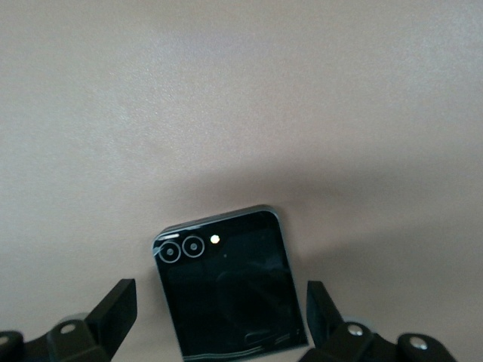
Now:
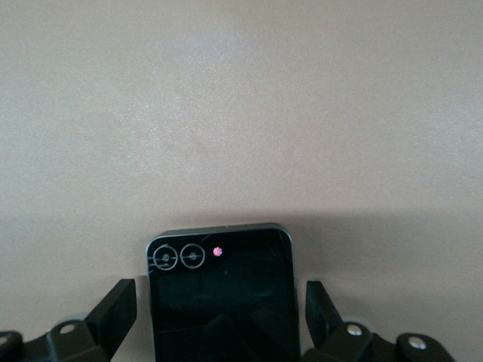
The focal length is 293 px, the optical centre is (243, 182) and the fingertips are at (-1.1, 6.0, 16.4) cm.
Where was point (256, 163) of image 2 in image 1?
[211, 149]
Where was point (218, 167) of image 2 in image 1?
[177, 163]
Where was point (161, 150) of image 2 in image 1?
[122, 160]
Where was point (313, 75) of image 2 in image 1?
[241, 56]
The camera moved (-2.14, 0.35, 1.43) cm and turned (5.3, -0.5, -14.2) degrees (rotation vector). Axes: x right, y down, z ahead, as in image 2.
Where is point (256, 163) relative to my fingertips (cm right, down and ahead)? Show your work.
Match in image 1: (211, 149)
Lens distortion: small
With the camera's turn undone = (211, 149) rotated by (-5.3, 0.5, 14.2) degrees = (219, 170)
Parallax in x = 219 − 256 = -37 px
Pixels from centre = 219 − 243 = -24 px
Depth = (focal length × move right − pixels from centre × move ahead) ÷ parallax = (293 × (-2.14) − (-24) × 1.43) ÷ (-37) = (-627.02 − (-34.32)) ÷ (-37) = -592.7 ÷ (-37) = 16.0 cm
Right of the camera = (x − centre x) × depth ÷ focal length = (256 − 243) × 16.0 ÷ 293 = 0.7 cm
Down from the camera = (y − centre y) × depth ÷ focal length = (163 − 182) × 16.0 ÷ 293 = -1.0 cm
From the fingertips = (right, down, depth) − fingertips = (0.7, -1.0, 16.0) − (-1.1, 6.0, 16.4) = (1.8, -7.0, -0.4) cm
Would closing now pinch that exact spot? no
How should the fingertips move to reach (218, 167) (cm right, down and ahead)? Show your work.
Match in image 1: (177, 163)
Lens distortion: small
With the camera's turn undone = (177, 163) rotated by (-5.3, 0.5, 14.2) degrees = (183, 175)
Parallax in x = 183 − 218 = -35 px
Pixels from centre = 183 − 243 = -60 px
Depth = (focal length × move right − pixels from centre × move ahead) ÷ parallax = (293 × (-2.14) − (-60) × 1.43) ÷ (-35) = (-627.02 − (-85.8)) ÷ (-35) = -541.22 ÷ (-35) = 15.5 cm
Right of the camera = (x − centre x) × depth ÷ focal length = (218 − 243) × 15.5 ÷ 293 = -1.3 cm
Down from the camera = (y − centre y) × depth ÷ focal length = (167 − 182) × 15.5 ÷ 293 = -0.8 cm
From the fingertips = (right, down, depth) − fingertips = (-1.3, -0.8, 15.5) − (-1.1, 6.0, 16.4) = (-0.2, -6.8, -0.9) cm
Would closing now pinch that exact spot? no
